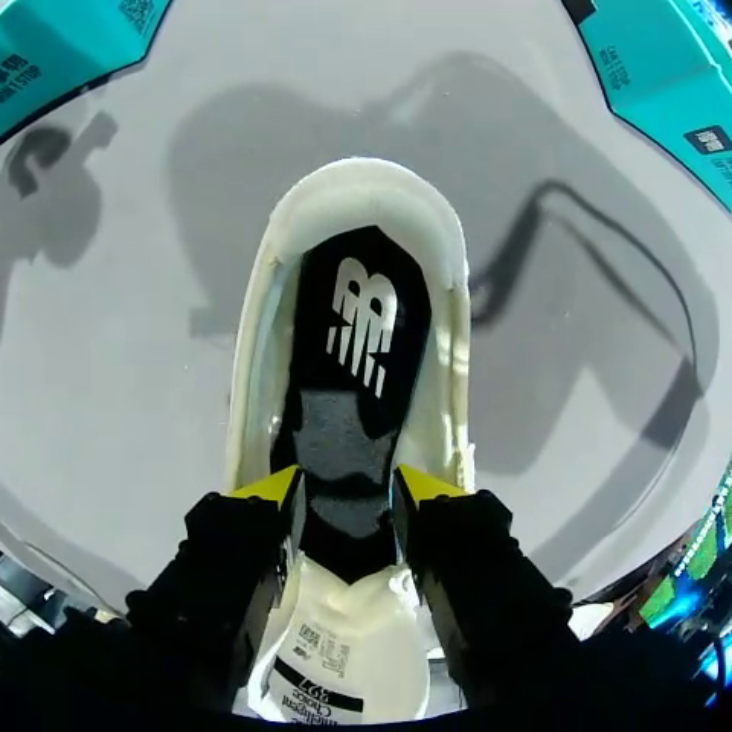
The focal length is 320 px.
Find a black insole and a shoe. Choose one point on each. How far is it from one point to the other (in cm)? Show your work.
Black insole: at (363, 298), depth ≈ 14.0 cm
Shoe: at (353, 339), depth ≈ 14.4 cm
Difference across the image ≈ 1.8 cm
Depth difference = 14.4 - 14.0 = 0.4 cm
Total distance = √(difference across the image² + depth difference²) = √(1.8² + 0.4²) = 1.8 cm
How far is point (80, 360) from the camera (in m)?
0.179
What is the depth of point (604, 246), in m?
0.182
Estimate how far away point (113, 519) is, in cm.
20.6
